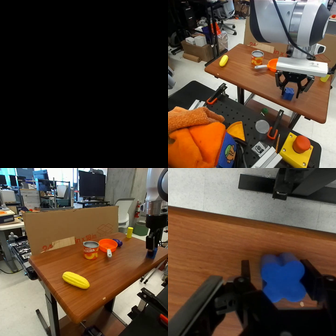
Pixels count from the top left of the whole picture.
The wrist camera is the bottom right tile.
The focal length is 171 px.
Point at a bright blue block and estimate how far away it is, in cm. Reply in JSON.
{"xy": [283, 282], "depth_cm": 14.9}
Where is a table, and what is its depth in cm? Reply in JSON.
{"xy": [190, 250], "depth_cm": 18.9}
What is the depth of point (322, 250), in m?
0.172
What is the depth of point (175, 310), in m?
0.204
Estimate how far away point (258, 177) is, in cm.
87.2
